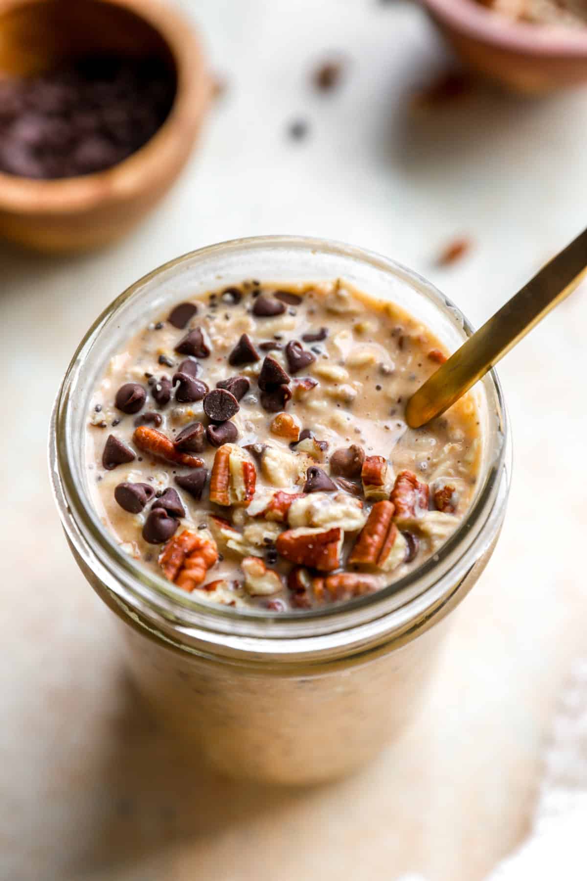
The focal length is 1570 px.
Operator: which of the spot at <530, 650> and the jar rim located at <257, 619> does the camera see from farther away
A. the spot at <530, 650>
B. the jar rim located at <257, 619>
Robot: A
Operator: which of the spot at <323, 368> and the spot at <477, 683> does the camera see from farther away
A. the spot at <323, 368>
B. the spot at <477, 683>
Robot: B
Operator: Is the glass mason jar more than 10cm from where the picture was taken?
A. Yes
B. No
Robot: A
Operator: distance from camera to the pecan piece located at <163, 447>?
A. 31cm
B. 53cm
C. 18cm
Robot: A
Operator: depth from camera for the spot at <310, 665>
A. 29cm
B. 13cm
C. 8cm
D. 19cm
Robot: A
